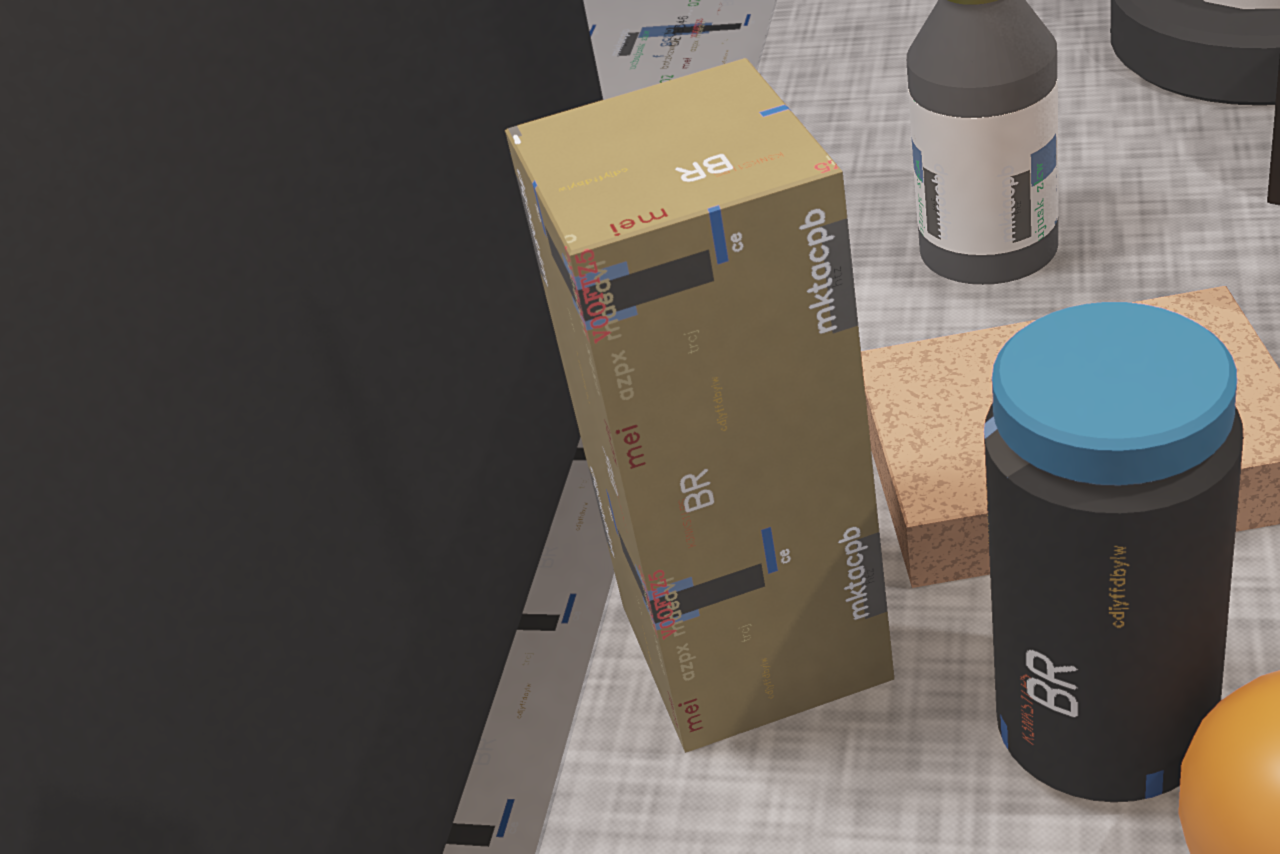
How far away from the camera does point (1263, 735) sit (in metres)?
0.408

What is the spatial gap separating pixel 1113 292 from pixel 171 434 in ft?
1.672

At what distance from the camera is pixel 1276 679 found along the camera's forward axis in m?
0.423

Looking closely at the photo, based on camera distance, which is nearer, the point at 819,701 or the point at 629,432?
the point at 629,432

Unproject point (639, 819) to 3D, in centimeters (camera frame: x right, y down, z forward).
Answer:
(0.0, 12.0, 49.9)

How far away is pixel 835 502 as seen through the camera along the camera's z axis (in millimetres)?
471

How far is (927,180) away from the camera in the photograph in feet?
2.179

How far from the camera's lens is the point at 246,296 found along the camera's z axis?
38.58 inches

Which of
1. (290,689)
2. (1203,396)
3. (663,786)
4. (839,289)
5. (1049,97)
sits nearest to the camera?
(1203,396)

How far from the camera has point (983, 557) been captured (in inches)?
21.52

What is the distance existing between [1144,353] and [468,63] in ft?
3.328

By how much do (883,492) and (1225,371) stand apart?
203 millimetres

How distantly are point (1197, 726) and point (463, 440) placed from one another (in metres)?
0.929

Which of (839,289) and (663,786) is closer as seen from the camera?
(839,289)

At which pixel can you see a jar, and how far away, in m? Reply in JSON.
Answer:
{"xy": [1110, 543], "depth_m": 0.405}

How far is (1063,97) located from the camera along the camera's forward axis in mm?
784

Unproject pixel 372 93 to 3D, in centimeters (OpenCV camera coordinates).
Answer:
(-19.0, -23.6, 116.0)

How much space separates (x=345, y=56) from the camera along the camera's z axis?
3.664 ft
